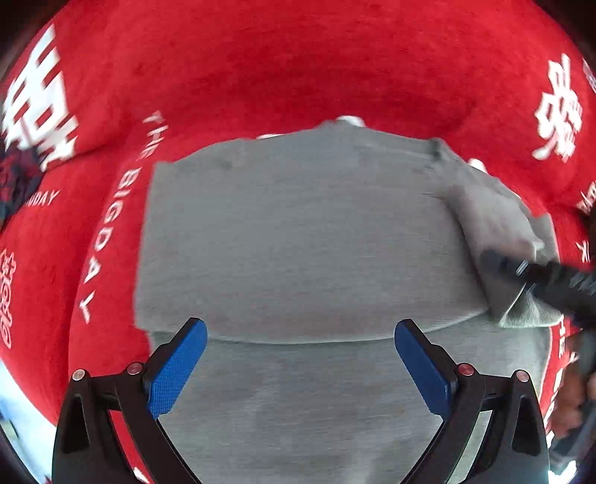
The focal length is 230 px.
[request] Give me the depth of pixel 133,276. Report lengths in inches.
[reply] 6.4 inches
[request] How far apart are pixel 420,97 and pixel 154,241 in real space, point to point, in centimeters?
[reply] 29.7 centimeters
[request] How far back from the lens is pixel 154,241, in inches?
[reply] 6.6 inches
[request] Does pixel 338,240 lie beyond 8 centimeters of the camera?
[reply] Yes
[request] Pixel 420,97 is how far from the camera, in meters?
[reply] 0.178 meters
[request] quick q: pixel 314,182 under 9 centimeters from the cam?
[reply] No
